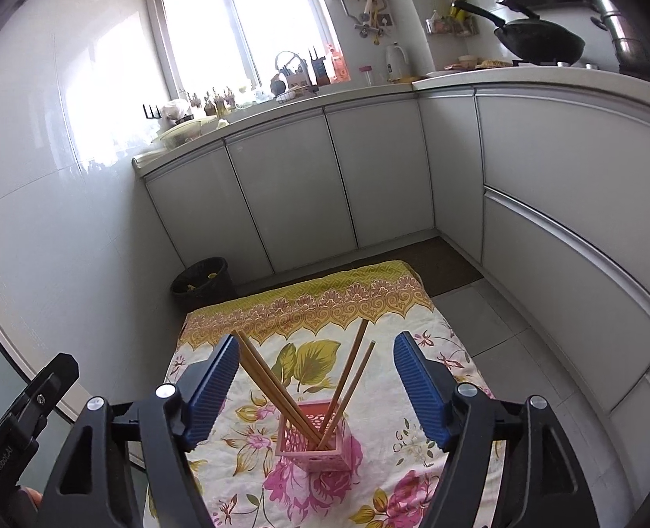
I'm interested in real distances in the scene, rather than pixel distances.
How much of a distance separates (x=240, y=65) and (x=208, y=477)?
187.4 centimetres

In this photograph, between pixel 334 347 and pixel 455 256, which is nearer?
pixel 334 347

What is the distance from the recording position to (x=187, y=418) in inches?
2.52

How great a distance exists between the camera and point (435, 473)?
0.796 feet

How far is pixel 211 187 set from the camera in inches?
38.41

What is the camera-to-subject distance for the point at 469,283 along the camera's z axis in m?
0.959

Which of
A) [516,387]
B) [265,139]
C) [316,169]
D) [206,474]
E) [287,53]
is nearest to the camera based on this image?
[206,474]

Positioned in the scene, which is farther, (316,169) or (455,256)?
(455,256)

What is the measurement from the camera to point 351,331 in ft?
1.680

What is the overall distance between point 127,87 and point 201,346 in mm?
1246

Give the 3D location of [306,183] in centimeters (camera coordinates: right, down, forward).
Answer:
(-7.2, -32.2, 103.3)

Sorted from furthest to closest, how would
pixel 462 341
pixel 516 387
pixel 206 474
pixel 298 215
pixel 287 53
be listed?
pixel 287 53 > pixel 298 215 > pixel 462 341 > pixel 516 387 > pixel 206 474

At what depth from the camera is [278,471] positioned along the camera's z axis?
299mm

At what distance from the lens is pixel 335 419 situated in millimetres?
261

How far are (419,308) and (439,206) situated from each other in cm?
76.7

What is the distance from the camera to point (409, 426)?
0.320 metres

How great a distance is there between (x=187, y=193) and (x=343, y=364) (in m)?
0.922

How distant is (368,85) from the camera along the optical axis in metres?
1.259

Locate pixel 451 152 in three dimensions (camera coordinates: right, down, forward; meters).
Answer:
(0.472, -0.417, 0.848)

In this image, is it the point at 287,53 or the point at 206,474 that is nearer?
the point at 206,474

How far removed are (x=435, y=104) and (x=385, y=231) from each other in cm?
61.4

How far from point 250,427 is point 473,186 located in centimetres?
93.9

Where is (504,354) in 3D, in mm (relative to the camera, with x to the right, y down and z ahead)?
(560, 275, 655)
